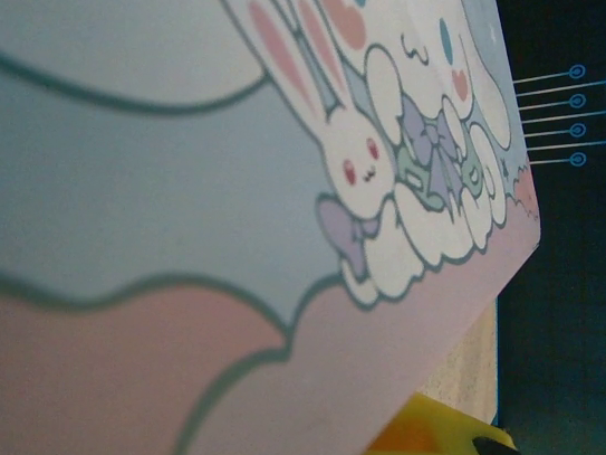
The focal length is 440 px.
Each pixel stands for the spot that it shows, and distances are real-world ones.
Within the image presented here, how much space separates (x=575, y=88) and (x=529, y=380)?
1.268 ft

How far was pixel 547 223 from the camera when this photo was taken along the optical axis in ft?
1.867

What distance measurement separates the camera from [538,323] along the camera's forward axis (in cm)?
57.7

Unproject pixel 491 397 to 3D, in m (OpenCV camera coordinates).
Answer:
(0.229, 0.206, 0.525)

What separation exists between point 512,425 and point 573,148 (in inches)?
15.00

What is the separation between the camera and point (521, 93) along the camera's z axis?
0.583m

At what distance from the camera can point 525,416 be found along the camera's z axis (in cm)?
58.7

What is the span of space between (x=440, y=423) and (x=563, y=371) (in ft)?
1.999

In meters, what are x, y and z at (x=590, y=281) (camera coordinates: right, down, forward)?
(0.362, 0.067, 0.543)

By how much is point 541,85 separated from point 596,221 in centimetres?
19.0

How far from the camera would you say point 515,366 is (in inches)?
23.38

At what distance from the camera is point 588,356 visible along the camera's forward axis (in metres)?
0.546

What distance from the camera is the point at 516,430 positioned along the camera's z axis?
594mm

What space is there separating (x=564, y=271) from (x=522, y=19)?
33.9 cm

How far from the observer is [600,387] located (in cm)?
53.9

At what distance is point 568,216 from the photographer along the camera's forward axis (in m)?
0.555

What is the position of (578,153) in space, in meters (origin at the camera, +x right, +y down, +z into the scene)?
(0.349, -0.093, 0.547)
